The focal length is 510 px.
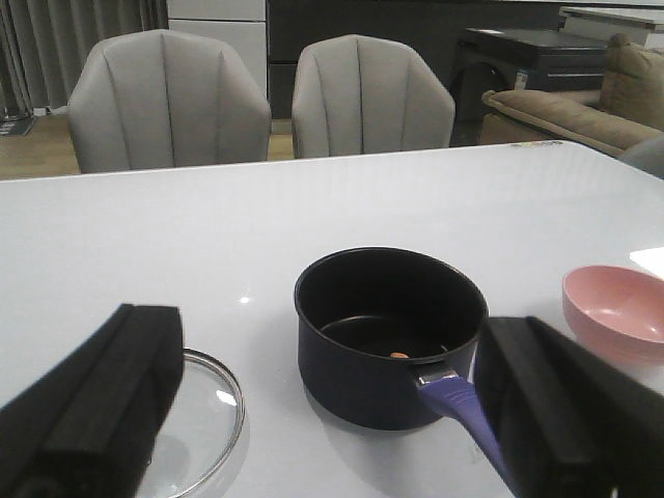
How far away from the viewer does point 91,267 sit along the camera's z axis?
635 millimetres

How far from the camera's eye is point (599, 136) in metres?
1.569

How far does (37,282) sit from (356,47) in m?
1.108

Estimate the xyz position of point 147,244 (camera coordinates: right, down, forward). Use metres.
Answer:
(-0.250, 0.025, 0.688)

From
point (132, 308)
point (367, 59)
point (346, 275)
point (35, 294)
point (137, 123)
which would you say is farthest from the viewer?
point (367, 59)

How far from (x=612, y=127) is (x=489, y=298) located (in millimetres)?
1212

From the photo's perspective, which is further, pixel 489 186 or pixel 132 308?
pixel 489 186

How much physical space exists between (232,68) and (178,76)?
143 millimetres

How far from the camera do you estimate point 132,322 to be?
0.098 metres

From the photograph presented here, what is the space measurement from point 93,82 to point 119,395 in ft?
4.303

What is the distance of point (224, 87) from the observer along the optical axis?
133.1 cm

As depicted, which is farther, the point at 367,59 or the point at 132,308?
the point at 367,59

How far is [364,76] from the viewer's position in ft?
4.792

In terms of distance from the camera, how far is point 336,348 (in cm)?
39.5

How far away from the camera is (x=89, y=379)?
0.082 metres

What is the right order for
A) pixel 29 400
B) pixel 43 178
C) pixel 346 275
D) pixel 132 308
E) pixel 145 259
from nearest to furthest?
pixel 29 400 → pixel 132 308 → pixel 346 275 → pixel 145 259 → pixel 43 178

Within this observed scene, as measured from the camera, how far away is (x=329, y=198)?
0.844 m

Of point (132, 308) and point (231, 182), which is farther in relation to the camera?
point (231, 182)

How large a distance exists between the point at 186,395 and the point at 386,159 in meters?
0.673

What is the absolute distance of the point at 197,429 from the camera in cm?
42.8

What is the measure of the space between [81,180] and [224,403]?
57.4cm

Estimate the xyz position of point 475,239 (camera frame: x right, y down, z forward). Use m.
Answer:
(0.207, 0.019, 0.740)

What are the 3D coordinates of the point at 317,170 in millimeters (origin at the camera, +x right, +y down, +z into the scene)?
(-28, -104, 952)
